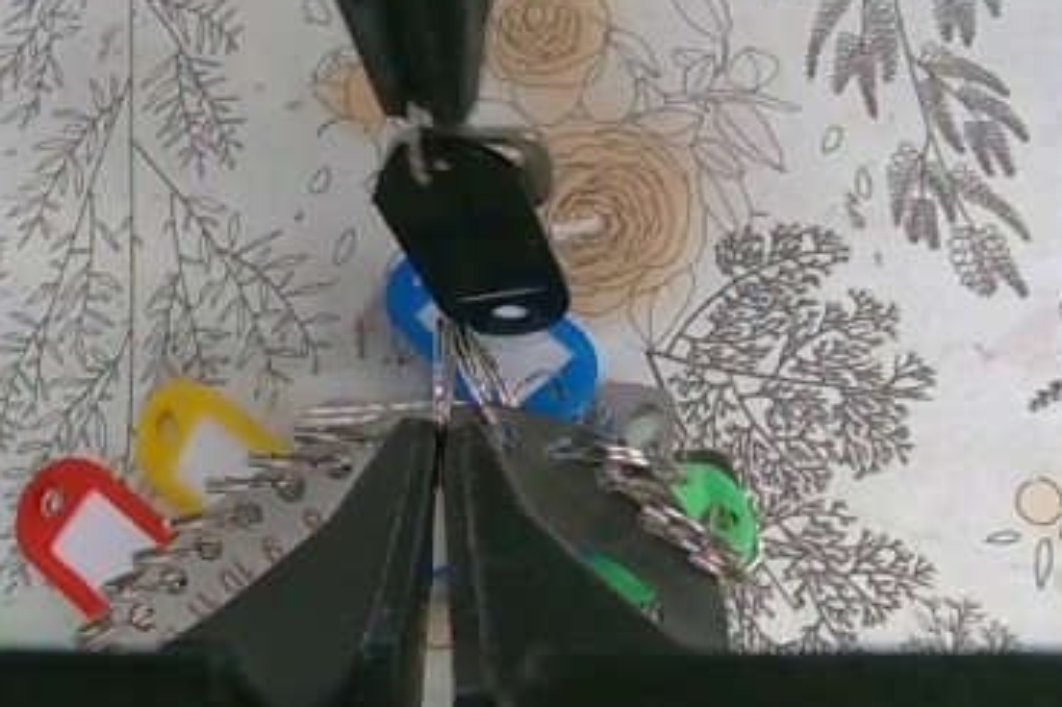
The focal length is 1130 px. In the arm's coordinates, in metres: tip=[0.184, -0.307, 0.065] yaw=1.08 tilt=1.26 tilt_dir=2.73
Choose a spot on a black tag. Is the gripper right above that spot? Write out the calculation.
Black tag: at (466, 226)
Going straight down, the gripper lands at: (501, 512)
Offset right in the image ~ 0.005 m (measured in the arm's xy plane; from this camera angle, the point appears left of the landing spot)
Offset up in the image ~ 0.029 m
Image right, in the arm's axes = (cos(yaw), sin(yaw)) = (cos(1.08), sin(1.08)) = (0.471, 0.882)
Image up, in the arm's axes = (-sin(yaw), cos(yaw)) = (-0.882, 0.471)
Move = offset right * image right + offset up * image up = 0.005 * (0.471, 0.882) + 0.029 * (-0.882, 0.471) = (-0.023, 0.018) m
Goal = tip + move = (0.184, -0.307) + (-0.023, 0.018) = (0.161, -0.289) m
Distance to move = sqrt((-0.023)**2 + 0.018**2) = 0.029 m
Lined up (within 0.02 m)? 0.029 >= 0.02, so no
